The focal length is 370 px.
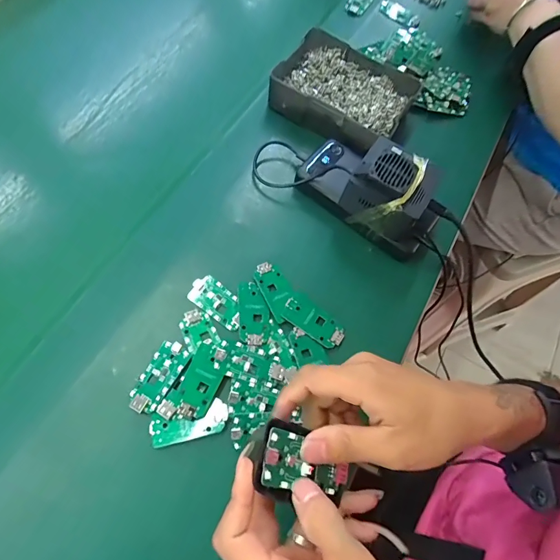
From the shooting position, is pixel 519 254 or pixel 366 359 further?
pixel 519 254

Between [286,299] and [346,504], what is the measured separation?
0.184 m

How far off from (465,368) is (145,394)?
3.367 ft

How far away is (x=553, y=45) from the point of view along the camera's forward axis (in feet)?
1.491

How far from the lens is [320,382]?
0.249m

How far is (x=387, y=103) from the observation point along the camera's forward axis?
0.456 m

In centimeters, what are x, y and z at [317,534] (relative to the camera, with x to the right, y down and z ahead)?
(2.1, 14.1, 20.8)

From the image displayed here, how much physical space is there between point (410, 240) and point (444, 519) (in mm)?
309

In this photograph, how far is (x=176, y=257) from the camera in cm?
49.8

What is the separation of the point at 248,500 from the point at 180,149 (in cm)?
41.6

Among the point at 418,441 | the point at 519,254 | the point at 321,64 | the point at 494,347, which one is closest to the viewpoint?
the point at 418,441

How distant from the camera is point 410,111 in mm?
504

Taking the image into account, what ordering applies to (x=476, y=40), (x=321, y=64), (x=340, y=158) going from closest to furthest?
(x=340, y=158) < (x=321, y=64) < (x=476, y=40)

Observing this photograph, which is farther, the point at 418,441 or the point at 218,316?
the point at 218,316

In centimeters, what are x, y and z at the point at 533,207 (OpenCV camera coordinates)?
(40.8, -11.7, 60.3)

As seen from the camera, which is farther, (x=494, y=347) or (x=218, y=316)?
(x=494, y=347)

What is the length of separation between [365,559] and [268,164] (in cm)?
38.2

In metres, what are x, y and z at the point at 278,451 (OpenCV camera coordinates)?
(-0.001, 0.106, 0.232)

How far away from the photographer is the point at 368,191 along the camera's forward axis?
36.0cm

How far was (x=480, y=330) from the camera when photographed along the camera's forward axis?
1.060 m

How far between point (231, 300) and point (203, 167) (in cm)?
20.6

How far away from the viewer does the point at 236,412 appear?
32.4 cm

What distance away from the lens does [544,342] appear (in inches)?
44.84
